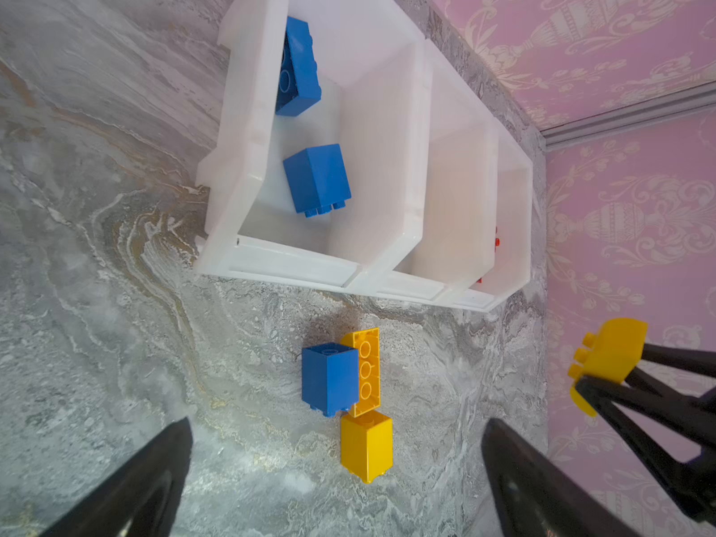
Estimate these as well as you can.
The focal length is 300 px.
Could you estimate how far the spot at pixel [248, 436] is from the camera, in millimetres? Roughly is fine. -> 203 mm
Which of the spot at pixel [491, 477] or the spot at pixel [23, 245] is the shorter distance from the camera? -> The spot at pixel [491, 477]
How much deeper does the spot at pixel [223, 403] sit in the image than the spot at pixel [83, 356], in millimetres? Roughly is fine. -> 50 mm
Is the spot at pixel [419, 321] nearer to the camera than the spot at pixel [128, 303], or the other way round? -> The spot at pixel [128, 303]
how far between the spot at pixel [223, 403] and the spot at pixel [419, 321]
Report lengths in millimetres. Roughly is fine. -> 226 mm
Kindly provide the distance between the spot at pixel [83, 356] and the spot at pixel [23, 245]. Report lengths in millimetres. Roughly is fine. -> 56 mm
